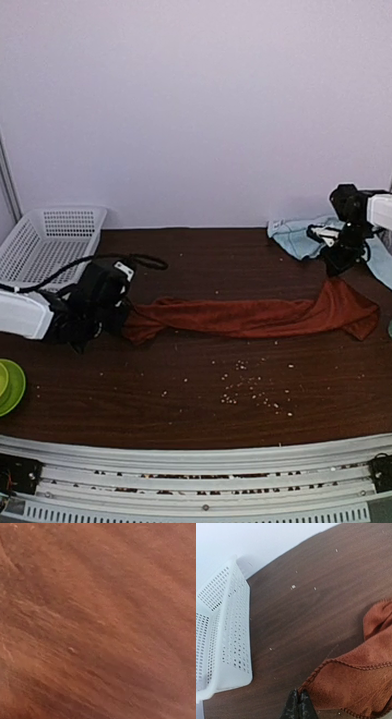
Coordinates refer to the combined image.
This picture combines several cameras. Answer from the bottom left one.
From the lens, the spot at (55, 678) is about 15.4 cm away.
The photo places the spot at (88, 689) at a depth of 15.7 cm.
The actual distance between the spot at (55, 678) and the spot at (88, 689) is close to 1.8 cm.
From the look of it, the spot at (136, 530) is 15.6 cm from the camera.
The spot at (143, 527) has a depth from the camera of 15.7 cm.
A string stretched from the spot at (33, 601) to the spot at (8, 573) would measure 1.8 cm.
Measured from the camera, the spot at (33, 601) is 14.9 cm away.
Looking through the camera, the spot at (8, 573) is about 14.6 cm away.
